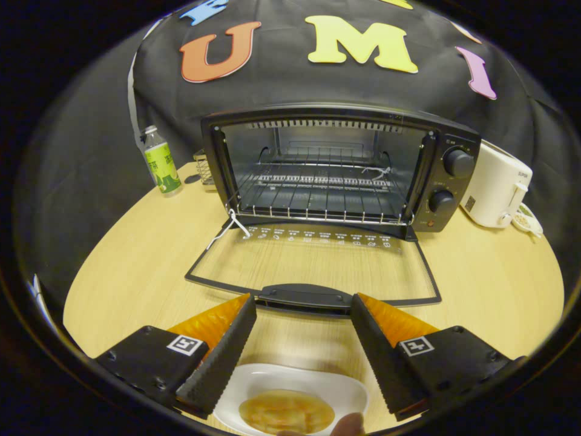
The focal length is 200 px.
When you look at this photo, can you tell me which of the two, pixel (403, 344) or pixel (267, 258), is positioned farther away from the camera that took it?
pixel (267, 258)

What is the direct line distance between pixel (267, 258) and pixel (399, 122) in centimetres?
24.3cm

Out of pixel (355, 88) and pixel (469, 228), which one is the farther away?
pixel (355, 88)

Work out how far pixel (435, 145) is from the camera's viewpoint. Answer in centimetres.
15.6cm

Depth ordering question: pixel (399, 122) in front of pixel (159, 293) relative to the camera? Yes or no?
yes

How much is the distance from pixel (355, 88) to pixel (469, 228) in centimetres?
51.4cm

